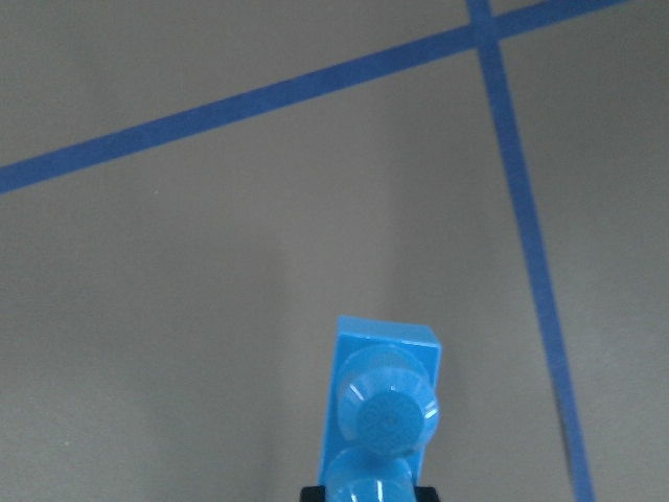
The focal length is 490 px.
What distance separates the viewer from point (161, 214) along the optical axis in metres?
0.217

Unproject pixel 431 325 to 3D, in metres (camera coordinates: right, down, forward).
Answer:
(0.047, 0.035, 0.237)

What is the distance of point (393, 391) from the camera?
13.1 cm

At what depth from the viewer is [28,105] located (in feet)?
0.677

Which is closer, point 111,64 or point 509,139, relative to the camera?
point 111,64

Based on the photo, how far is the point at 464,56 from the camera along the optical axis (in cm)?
22.6

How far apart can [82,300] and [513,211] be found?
0.674 ft

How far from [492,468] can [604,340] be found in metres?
0.087

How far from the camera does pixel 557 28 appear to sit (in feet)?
0.753

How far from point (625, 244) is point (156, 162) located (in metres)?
0.230

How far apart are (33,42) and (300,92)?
11.4 centimetres

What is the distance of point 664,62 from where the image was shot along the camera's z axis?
0.776 ft

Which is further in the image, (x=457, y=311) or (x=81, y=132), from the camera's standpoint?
(x=457, y=311)

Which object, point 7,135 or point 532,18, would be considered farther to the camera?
point 532,18

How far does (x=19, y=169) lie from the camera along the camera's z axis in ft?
0.686

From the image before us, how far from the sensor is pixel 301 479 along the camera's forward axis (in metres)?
0.242

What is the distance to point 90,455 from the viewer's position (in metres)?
0.230

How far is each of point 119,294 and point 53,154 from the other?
67 millimetres

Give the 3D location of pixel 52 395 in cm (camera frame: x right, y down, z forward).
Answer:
(-13.1, 6.6, 22.4)

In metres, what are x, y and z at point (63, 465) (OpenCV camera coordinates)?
(-0.128, 0.100, 0.229)

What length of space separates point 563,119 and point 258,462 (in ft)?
0.731
